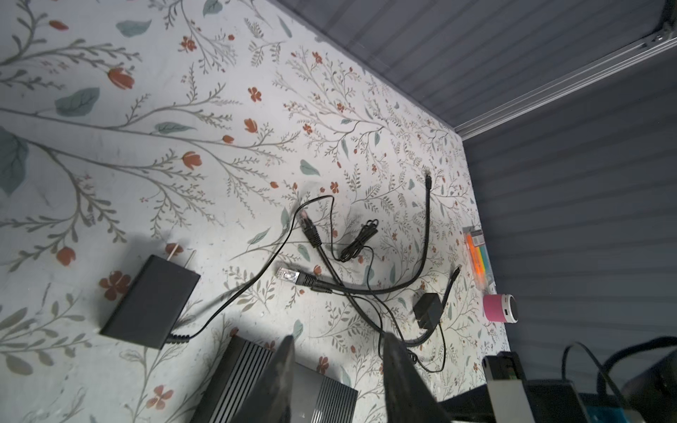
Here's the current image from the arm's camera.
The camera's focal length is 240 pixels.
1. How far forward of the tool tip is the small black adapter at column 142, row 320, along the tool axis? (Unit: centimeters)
4.5 centimetres
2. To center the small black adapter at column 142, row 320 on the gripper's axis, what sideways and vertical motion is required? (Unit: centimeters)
left by 12.2 centimetres, down by 3.7 centimetres
